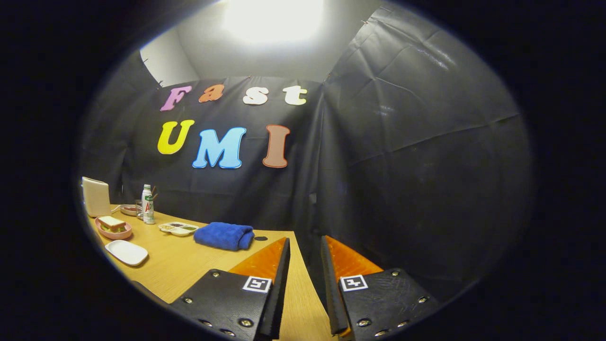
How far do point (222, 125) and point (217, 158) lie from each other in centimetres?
29.2

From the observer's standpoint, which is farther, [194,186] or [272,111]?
[272,111]

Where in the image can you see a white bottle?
(148, 204)

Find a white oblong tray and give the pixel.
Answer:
(127, 252)

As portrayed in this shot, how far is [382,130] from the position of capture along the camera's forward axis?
451mm

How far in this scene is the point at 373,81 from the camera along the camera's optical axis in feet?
1.580

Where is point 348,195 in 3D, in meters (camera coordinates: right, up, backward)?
(0.182, -0.098, -0.669)

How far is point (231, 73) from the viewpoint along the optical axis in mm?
1069

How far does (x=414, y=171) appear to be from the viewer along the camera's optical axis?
32.2 cm

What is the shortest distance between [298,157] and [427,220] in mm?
845

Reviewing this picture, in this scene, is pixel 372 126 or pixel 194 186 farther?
pixel 194 186

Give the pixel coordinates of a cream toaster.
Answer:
(96, 195)

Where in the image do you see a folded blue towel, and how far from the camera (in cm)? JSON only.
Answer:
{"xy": [224, 235], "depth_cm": 40.7}

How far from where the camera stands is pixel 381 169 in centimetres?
45.4

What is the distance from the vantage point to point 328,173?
814 millimetres

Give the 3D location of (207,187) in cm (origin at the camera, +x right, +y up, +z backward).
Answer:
(-61.3, -7.9, -81.4)

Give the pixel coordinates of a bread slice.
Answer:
(111, 221)

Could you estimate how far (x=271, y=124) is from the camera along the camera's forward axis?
1013mm

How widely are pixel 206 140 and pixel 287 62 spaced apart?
3.863 feet

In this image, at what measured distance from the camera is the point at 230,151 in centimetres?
89.8

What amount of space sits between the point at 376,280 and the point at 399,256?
401mm
